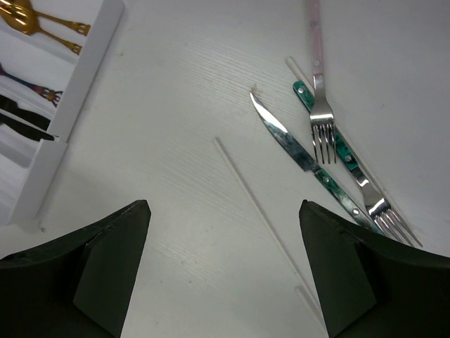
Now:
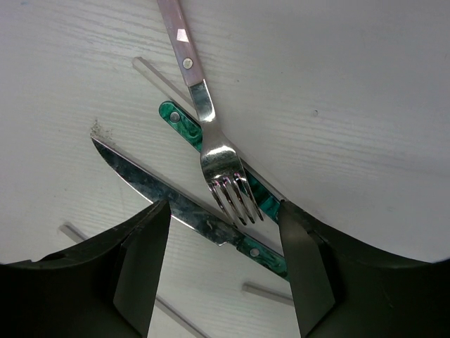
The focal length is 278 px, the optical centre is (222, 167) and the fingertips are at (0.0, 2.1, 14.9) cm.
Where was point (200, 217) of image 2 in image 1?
[298, 150]
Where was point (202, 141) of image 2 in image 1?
[312, 106]
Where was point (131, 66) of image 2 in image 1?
[283, 61]
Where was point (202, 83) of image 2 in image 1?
[322, 74]
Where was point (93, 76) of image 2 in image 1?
[261, 62]
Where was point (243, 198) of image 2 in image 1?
[328, 146]
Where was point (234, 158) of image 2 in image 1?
[330, 118]
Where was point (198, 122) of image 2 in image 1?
[313, 96]
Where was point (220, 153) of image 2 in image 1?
[322, 114]
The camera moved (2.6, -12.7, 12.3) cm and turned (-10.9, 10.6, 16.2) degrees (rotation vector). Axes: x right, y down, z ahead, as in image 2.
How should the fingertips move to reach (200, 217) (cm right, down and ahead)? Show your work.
Match in image 1: (298, 150)
Lens distortion: small
With the camera's turn undone = (298, 150) rotated by (10.9, -10.6, -16.2) degrees = (232, 84)
Parallax in y = 84 - 217 = -133 px
Pixels from centre = 84 - 167 = -83 px
Depth = (focal length * move down - pixels from centre * move ahead) / parallax = (278 * (-12.7) - (-83) * 12.3) / (-133) = (-3530.6 - (-1020.9)) / (-133) = -2509.7 / (-133) = 18.9 cm
Right of the camera = (x - centre x) * depth / focal length = (200 - 222) * 18.9 / 278 = -1.5 cm
Down from the camera = (y - centre y) * depth / focal length = (217 - 167) * 18.9 / 278 = 3.4 cm
From the fingertips = (right, down, depth) - fingertips = (-1.5, 3.4, 18.9) - (0.0, 2.1, 14.9) = (-1.5, 1.3, 4.0) cm
Between the fingers? no
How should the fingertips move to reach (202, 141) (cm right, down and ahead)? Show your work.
Match in image 1: (312, 106)
Lens distortion: small
With the camera's turn undone = (312, 106) rotated by (10.9, -10.6, -16.2) degrees = (234, 35)
Parallax in y = 35 - 141 = -106 px
Pixels from centre = 35 - 167 = -132 px
Depth = (focal length * move down - pixels from centre * move ahead) / parallax = (278 * (-12.7) - (-132) * 12.3) / (-106) = (-3530.6 - (-1623.6)) / (-106) = -1907 / (-106) = 18.0 cm
Right of the camera = (x - centre x) * depth / focal length = (202 - 222) * 18.0 / 278 = -1.3 cm
Down from the camera = (y - centre y) * depth / focal length = (141 - 167) * 18.0 / 278 = -1.7 cm
From the fingertips = (right, down, depth) - fingertips = (-1.3, -1.7, 18.0) - (0.0, 2.1, 14.9) = (-1.3, -3.8, 3.1) cm
Between the fingers? no
